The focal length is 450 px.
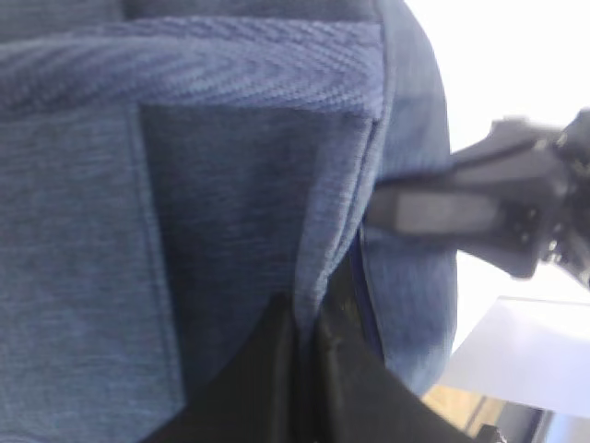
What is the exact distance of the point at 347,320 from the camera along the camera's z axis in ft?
0.332

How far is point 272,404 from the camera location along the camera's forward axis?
0.070 meters

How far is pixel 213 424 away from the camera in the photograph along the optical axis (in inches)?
2.57

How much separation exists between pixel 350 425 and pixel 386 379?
15 millimetres

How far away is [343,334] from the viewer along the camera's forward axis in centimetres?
9.5

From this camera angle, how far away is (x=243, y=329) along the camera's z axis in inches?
4.82

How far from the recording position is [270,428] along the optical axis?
0.063 metres

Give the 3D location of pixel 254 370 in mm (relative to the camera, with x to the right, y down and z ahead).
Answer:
(-7, 29, 81)

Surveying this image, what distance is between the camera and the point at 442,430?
0.064 meters

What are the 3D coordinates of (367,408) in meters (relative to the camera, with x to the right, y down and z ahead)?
(0.011, 0.031, 0.070)

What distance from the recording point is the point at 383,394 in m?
0.074

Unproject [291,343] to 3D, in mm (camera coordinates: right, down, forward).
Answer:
(-1, 30, 99)

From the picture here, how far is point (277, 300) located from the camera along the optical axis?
0.368ft
